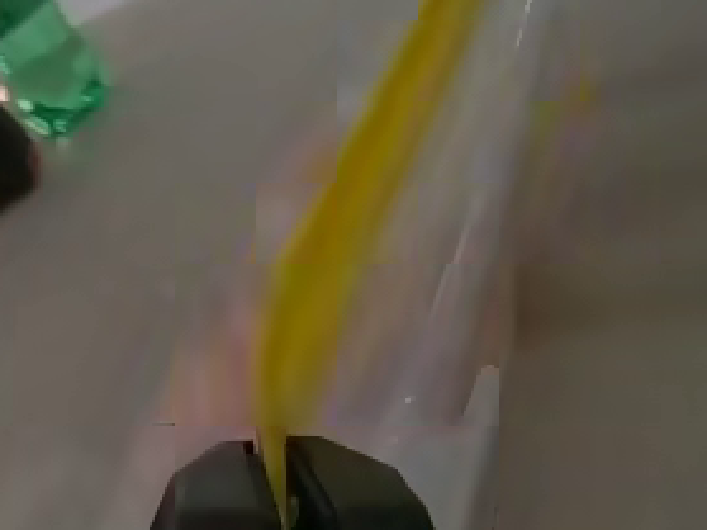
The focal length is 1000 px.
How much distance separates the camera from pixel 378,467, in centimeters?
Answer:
About 8.6 cm
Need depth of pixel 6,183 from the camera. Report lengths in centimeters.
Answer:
About 53.8 cm
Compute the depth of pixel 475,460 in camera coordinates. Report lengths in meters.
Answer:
About 0.202 m
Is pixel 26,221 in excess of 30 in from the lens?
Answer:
No
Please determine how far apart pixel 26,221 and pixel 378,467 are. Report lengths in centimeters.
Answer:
About 45.6 cm
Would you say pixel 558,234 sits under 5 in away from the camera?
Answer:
No
